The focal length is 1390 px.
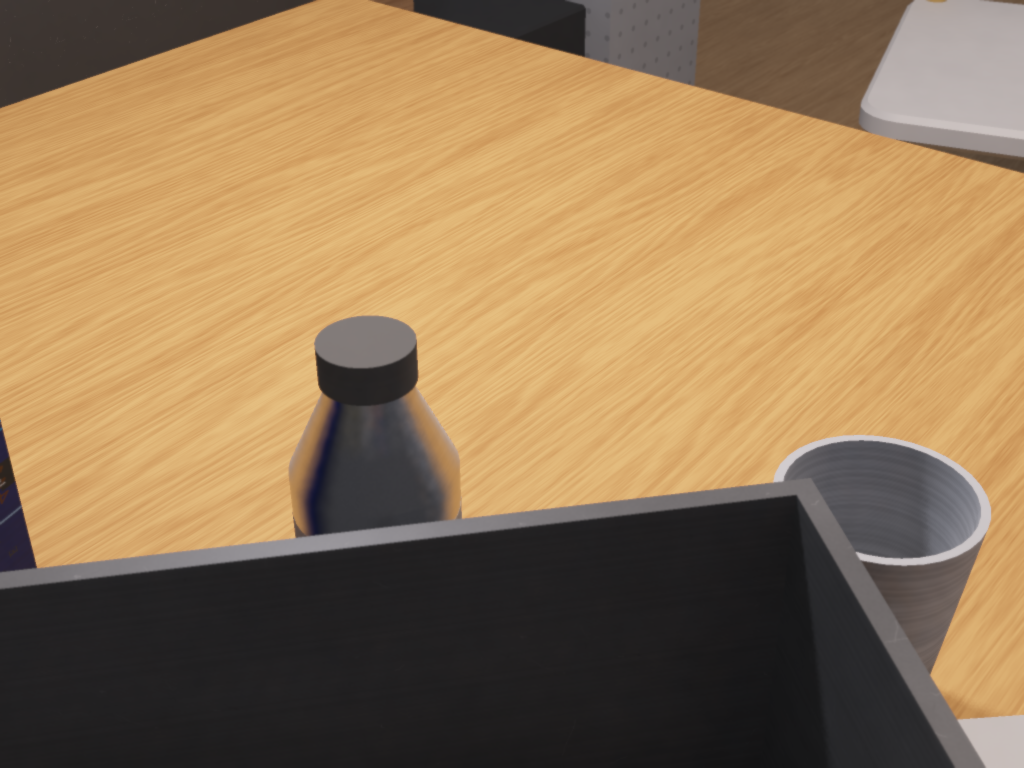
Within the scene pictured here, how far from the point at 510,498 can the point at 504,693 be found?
0.180 meters

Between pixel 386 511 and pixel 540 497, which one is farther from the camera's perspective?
pixel 540 497

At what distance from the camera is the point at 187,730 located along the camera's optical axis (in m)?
0.395

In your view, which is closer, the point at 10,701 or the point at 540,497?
the point at 10,701

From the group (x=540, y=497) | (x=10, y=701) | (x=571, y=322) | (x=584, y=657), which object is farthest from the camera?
(x=571, y=322)

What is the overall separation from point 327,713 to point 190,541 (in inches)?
7.11

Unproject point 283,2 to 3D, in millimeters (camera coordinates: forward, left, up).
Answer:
(1124, 185, 308)

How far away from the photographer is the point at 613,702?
420 millimetres

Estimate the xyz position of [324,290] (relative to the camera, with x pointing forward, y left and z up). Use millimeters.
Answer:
(736, 99, 50)

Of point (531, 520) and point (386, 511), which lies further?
point (386, 511)

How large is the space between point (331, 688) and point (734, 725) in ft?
0.423

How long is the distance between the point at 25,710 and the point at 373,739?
98 millimetres

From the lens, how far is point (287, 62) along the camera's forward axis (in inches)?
40.47

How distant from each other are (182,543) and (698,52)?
2502 mm

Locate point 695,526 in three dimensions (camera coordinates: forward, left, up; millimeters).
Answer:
(388, -51, -40)

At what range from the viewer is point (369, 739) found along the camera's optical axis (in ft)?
1.344

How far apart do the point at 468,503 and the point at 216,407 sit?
139 mm

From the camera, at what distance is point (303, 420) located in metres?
0.634

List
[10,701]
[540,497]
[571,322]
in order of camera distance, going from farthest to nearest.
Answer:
1. [571,322]
2. [540,497]
3. [10,701]

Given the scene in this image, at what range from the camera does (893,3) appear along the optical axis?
3.156 metres

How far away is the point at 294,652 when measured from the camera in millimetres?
386

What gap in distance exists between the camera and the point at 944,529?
0.459 meters

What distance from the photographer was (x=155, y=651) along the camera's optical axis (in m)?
0.377
